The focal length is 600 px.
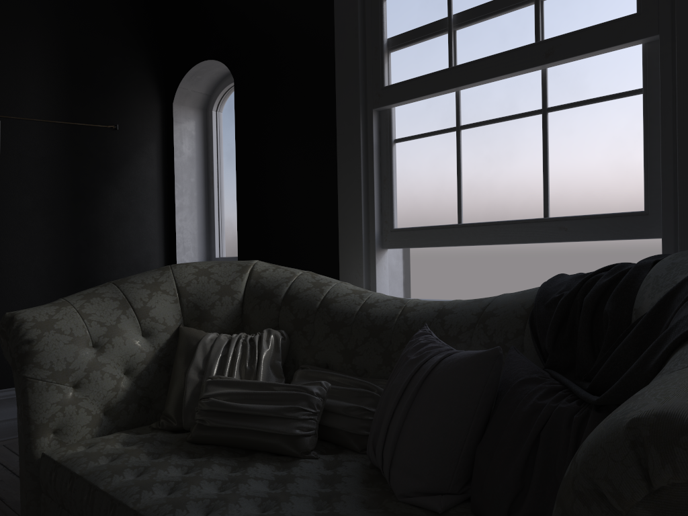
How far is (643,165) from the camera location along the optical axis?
2231 millimetres

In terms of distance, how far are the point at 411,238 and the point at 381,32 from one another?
41.5 inches

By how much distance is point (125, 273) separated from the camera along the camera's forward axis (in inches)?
177

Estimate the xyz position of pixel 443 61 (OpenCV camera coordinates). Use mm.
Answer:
(464, -975, 2786)

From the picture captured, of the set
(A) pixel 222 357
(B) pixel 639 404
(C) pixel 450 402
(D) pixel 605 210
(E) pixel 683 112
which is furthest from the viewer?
(A) pixel 222 357

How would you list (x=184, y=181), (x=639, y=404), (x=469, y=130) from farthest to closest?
1. (x=184, y=181)
2. (x=469, y=130)
3. (x=639, y=404)

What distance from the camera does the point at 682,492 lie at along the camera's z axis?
666 millimetres

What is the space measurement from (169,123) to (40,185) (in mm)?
1117

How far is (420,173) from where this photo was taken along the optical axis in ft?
9.71

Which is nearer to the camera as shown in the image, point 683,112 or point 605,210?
point 683,112

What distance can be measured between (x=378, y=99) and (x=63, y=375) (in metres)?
1.94

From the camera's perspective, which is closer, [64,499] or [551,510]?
[551,510]

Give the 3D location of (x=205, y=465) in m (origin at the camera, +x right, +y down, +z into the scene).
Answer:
(-0.46, 0.65, 1.97)

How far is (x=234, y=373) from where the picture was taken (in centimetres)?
242

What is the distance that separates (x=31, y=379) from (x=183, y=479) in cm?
88

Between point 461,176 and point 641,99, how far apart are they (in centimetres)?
82

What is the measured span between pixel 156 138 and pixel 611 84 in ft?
11.4

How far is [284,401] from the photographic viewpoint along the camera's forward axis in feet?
6.93

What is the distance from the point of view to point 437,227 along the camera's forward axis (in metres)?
2.87

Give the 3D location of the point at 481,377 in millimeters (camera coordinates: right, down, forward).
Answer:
(368, 289, 1594)

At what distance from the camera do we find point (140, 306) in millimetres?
2641

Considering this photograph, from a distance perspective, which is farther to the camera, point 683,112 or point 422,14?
point 422,14

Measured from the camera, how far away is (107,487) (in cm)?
188
